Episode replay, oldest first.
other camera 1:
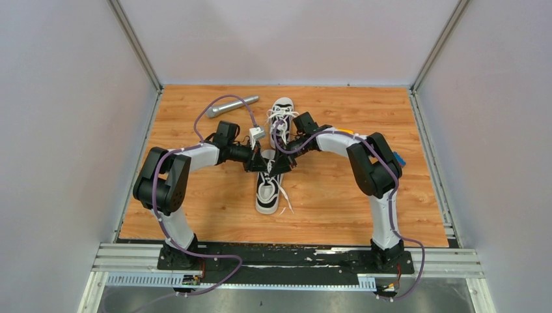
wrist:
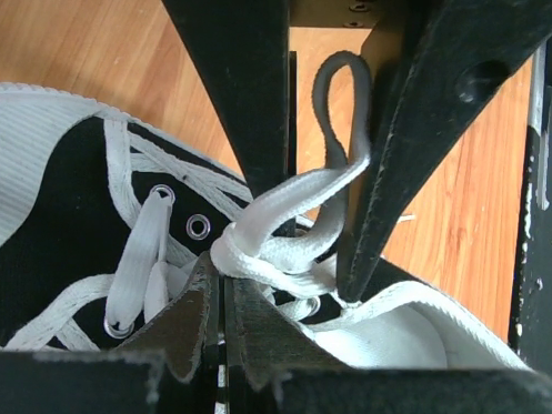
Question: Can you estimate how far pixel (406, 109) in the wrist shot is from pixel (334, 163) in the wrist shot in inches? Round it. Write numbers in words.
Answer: One inch

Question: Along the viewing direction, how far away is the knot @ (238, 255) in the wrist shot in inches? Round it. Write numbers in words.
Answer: Four inches

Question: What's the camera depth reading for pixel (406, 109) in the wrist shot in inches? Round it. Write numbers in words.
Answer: Four inches

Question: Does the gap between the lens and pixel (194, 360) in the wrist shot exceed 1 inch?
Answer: Yes

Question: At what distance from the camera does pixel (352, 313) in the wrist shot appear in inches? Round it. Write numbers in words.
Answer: Six inches

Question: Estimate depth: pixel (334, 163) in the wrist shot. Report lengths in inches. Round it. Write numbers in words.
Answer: Four inches

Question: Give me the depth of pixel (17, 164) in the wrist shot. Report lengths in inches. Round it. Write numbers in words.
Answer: Five inches

